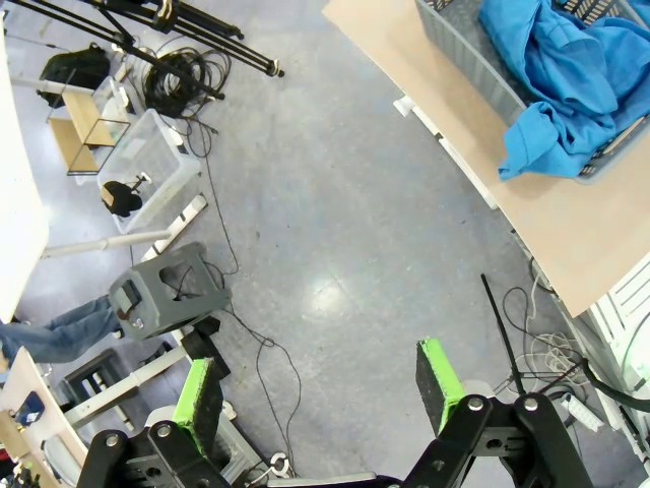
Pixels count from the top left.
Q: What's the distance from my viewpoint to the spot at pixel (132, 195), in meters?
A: roughly 1.66 metres
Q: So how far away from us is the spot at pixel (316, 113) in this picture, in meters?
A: roughly 1.40 metres
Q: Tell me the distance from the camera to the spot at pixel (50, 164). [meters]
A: roughly 2.15 metres
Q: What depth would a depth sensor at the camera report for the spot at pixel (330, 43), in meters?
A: roughly 1.34 metres
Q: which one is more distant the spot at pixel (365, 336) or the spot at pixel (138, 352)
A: the spot at pixel (138, 352)
